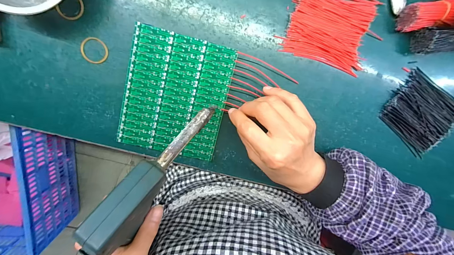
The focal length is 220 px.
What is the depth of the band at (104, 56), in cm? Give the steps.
Edges: (80, 50), (108, 50)
True size: about 3.5 cm
Size in the image = 108 - 80 = 28 px
Depth = focal length * true size / size in the image = 220 * 3.5 / 28 = 27.5 cm
